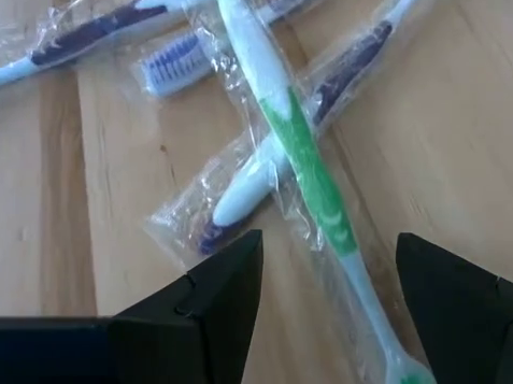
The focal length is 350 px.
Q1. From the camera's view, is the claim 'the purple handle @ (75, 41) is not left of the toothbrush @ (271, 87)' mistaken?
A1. yes

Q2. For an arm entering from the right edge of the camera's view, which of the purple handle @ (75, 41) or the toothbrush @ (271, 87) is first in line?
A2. the toothbrush

